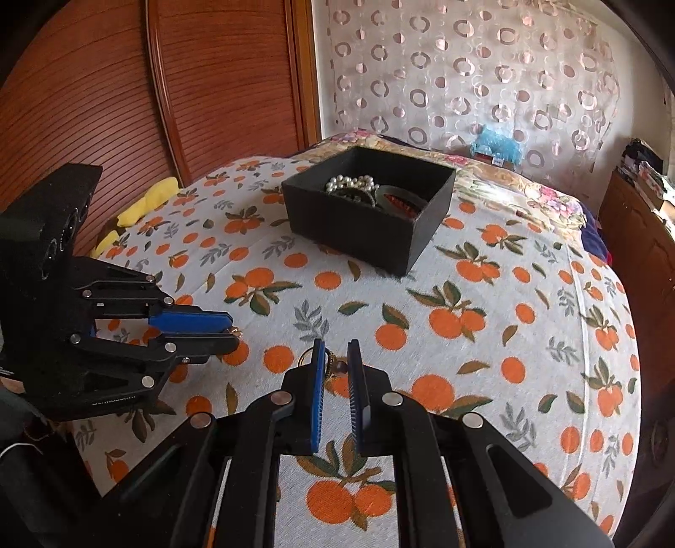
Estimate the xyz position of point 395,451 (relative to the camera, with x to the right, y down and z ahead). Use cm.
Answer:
(1.8, 5.0, 6.5)

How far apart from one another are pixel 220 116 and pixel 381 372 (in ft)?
3.547

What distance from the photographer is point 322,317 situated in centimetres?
18.7

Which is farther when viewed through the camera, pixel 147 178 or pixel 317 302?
pixel 147 178

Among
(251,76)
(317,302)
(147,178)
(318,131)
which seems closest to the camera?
(317,302)

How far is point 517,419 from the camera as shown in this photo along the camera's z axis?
11.9 centimetres

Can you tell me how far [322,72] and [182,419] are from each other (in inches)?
95.92

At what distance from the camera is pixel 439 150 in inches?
67.52

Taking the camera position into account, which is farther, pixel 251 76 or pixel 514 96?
pixel 514 96

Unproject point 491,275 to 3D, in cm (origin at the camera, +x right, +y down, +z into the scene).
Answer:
(13.9, -0.8, 20.4)

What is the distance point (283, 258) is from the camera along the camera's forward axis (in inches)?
9.23

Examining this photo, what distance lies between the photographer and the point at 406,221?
0.554ft

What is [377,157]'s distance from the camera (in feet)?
0.897

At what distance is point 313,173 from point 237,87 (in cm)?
94.3

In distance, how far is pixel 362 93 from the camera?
5.515 ft

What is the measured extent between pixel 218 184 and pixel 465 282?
0.387 m

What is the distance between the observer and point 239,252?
245 mm

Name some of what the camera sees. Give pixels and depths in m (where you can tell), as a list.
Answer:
- yellow plush toy [144,202]: 0.509 m
- flowered bedspread [506,177]: 0.962 m
- small charm [331,363]
- wooden wardrobe [127,106]
